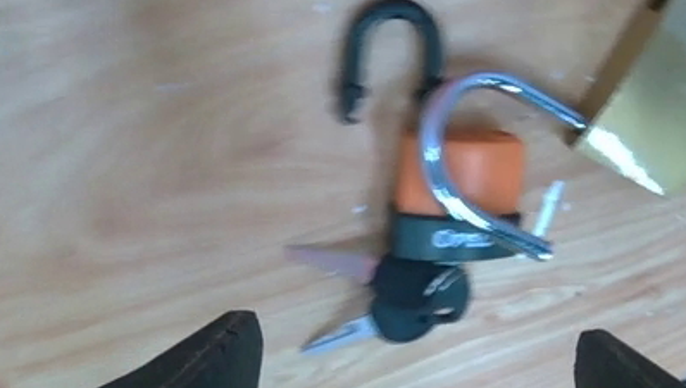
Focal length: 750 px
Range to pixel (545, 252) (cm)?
25.0

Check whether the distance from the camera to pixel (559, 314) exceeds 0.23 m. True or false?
true

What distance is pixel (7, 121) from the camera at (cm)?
23.0

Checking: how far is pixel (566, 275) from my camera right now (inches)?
11.7

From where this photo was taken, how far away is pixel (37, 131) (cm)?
23.3

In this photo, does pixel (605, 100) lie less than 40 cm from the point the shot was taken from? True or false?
true

